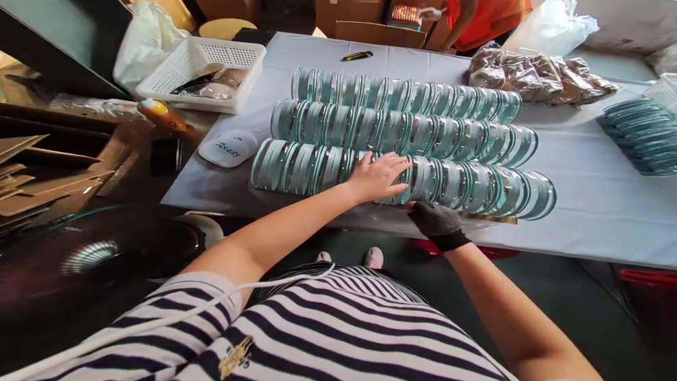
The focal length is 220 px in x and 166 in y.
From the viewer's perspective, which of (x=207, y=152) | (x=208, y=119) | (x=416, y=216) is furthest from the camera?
(x=208, y=119)

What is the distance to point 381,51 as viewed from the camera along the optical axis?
930 mm

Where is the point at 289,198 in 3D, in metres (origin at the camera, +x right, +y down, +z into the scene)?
(-0.121, 0.024, 0.569)

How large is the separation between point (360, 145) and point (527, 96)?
884mm

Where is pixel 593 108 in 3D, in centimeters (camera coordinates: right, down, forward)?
(118.0, -49.7, 86.4)

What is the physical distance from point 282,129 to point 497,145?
54.0cm

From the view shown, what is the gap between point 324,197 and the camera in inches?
14.82

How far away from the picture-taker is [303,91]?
56.7 centimetres

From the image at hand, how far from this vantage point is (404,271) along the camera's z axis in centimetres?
167.5

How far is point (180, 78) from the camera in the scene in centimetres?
77.9

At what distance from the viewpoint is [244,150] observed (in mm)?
726

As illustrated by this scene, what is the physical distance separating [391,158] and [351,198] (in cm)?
15.4

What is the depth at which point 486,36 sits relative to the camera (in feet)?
3.378

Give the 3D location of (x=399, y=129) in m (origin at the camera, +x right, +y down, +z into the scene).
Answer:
(0.152, -0.202, 0.511)

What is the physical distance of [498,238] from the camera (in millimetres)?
727

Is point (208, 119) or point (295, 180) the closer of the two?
point (295, 180)

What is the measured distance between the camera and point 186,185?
68.2 cm

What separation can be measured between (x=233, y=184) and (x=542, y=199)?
0.831 m

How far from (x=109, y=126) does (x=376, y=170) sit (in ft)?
2.925

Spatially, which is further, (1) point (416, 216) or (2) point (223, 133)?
(2) point (223, 133)

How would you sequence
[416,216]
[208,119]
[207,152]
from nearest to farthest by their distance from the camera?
1. [416,216]
2. [207,152]
3. [208,119]

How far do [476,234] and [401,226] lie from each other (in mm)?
288
